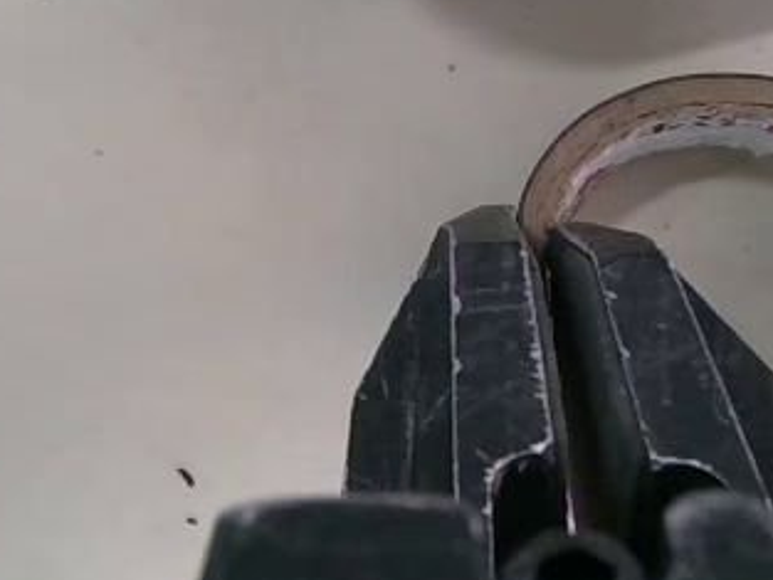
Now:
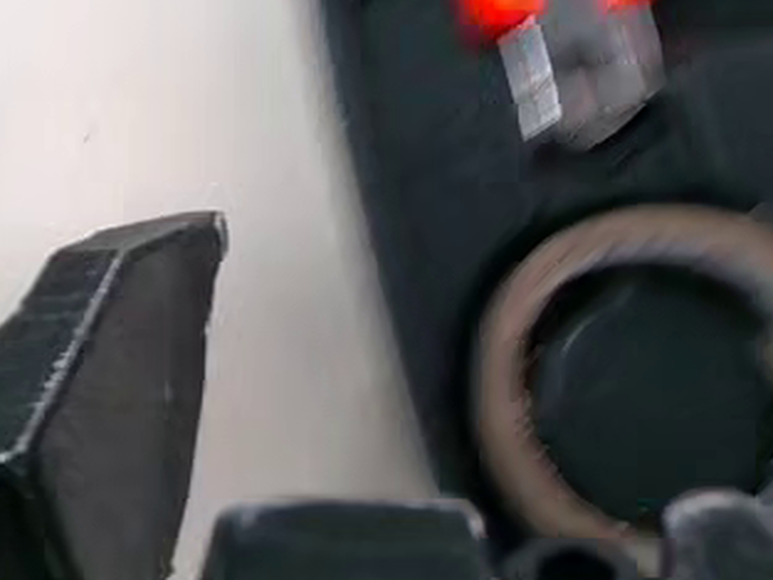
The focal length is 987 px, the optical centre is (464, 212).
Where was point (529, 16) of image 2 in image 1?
out of view
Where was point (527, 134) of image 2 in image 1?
out of view
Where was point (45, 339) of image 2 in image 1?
on the gripper
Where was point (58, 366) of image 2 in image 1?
on the gripper
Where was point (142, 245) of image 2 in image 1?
on the gripper
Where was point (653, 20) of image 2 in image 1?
out of view
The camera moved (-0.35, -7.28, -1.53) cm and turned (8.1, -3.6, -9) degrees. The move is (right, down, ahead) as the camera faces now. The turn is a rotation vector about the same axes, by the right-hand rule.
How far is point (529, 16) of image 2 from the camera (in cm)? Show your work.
Same point in image 1: out of view, so can't triangulate
Depth by eye ≈ 14.0 cm
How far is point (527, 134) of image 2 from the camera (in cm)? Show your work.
Same point in image 1: out of view, so can't triangulate
Depth by eye ≈ 13.7 cm
